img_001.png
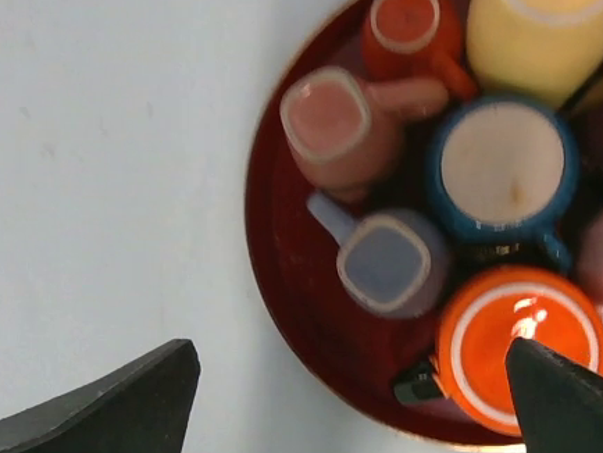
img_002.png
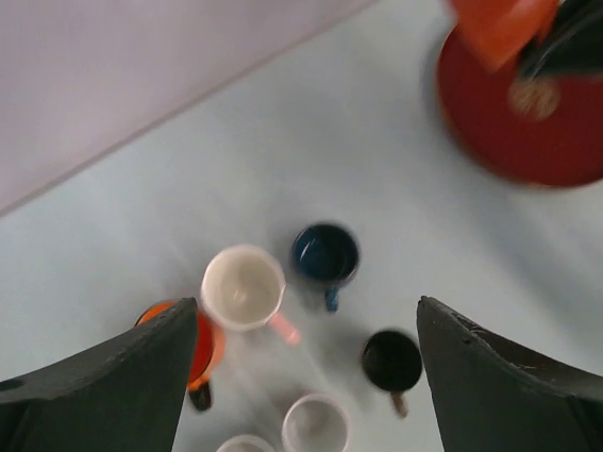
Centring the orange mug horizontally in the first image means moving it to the left.
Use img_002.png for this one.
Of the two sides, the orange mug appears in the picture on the left.
